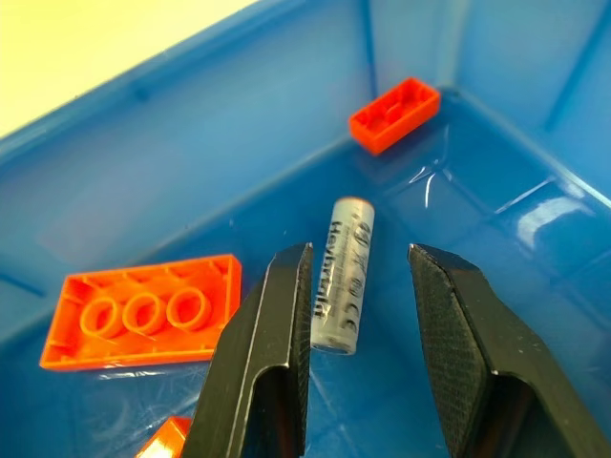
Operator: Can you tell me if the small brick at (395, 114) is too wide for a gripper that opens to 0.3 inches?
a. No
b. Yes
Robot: b. Yes
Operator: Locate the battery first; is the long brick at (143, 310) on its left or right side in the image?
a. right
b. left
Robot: b. left
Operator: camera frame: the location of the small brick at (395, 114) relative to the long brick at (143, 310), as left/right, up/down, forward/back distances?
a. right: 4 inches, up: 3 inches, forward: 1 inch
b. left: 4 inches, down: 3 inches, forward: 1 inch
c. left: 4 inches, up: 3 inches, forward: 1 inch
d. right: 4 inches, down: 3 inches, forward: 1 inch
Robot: a. right: 4 inches, up: 3 inches, forward: 1 inch
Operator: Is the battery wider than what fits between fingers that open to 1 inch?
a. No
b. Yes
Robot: a. No
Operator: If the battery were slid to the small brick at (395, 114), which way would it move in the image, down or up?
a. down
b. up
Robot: b. up
